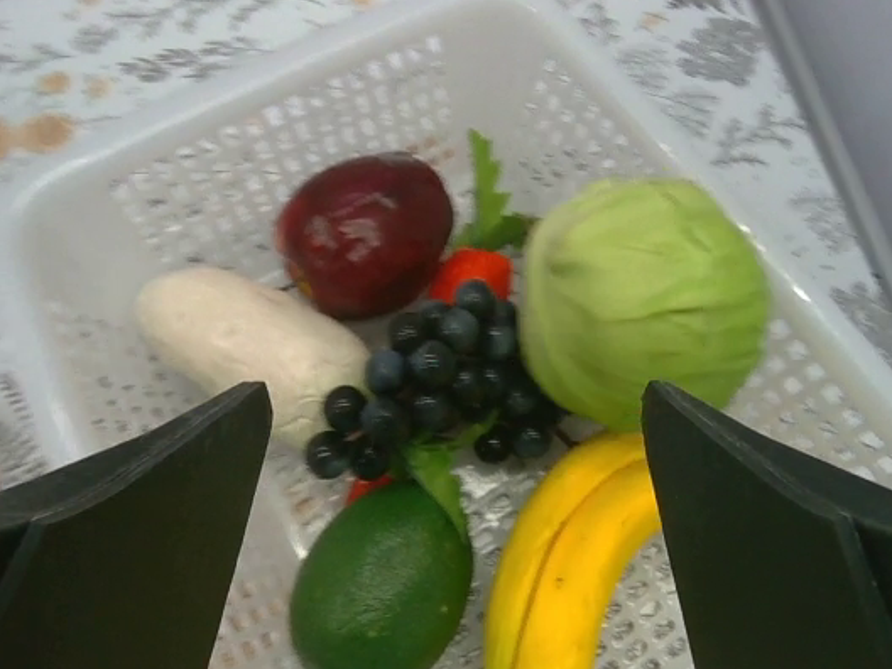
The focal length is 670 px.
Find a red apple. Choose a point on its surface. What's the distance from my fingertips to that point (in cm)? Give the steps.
Where the fingertips would meet: pixel (453, 399), depth ≈ 14.9 cm
Red apple: pixel (364, 230), depth ≈ 28.7 cm
Ahead = object depth - fingertip depth = 28.7 - 14.9 = 13.8 cm
Right of the fingertips ≈ -4.0 cm
Down from the fingertips ≈ -5.5 cm
Distance = √(ahead² + right² + down²) = √(13.8² + (-4.0)² + (-5.5)²) = 15.4 cm
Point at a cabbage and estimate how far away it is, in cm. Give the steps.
Location: (646, 288)
Edge pixels: (521, 304), (767, 304)
Apparent span = 767 - 521 = 246 px
Actual span ≈ 8.7 cm
Distance = focal length · actual span / apparent span = 670 · 8.7 / 246 = 23.7 cm
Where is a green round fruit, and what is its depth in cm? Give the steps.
Location: (379, 600)
Edge pixels: (318, 543), (435, 660)
Apparent span = √((435 - 318)² + (660 - 543)²) = 165 px
Actual span ≈ 6.2 cm
Distance = focal length · actual span / apparent span = 670 · 6.2 / 165 = 25.2 cm
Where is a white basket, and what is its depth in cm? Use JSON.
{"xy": [186, 183], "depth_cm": 29.3}
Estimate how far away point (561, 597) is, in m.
0.224
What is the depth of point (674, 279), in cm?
22.0
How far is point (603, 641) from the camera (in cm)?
29.8
